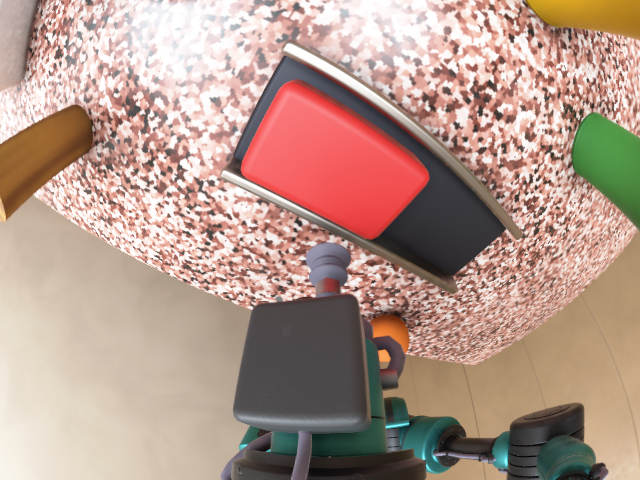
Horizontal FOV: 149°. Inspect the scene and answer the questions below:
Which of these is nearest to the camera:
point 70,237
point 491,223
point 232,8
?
point 232,8

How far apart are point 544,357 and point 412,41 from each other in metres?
1.060

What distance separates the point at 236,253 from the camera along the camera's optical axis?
0.191m

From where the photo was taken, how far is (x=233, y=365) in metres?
1.226

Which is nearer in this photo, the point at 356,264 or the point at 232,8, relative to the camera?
the point at 232,8

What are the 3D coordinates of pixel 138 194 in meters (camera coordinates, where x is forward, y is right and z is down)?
(0.153, -0.141, -0.035)

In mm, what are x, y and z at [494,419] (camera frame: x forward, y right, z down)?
(609, 684, 704)

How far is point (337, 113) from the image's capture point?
88 mm

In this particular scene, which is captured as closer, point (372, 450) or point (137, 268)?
point (372, 450)

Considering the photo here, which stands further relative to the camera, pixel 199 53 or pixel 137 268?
pixel 137 268

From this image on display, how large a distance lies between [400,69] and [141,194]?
19.4 centimetres

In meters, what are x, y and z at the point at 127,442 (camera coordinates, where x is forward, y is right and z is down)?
(0.604, -0.890, 0.937)

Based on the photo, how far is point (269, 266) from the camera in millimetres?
200

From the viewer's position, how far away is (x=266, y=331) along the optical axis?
6.1cm

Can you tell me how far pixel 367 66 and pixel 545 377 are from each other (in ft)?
3.513

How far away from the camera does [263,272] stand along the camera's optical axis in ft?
0.671

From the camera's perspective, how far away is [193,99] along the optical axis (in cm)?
11.3

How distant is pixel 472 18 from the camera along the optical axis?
0.076 m

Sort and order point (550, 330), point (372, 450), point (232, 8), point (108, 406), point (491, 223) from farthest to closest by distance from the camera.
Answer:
point (108, 406), point (550, 330), point (491, 223), point (232, 8), point (372, 450)

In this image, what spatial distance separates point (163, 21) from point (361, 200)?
0.153m

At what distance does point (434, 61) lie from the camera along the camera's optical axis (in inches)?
3.84

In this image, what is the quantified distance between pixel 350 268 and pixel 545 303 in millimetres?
333

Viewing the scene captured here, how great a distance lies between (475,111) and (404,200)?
0.257ft
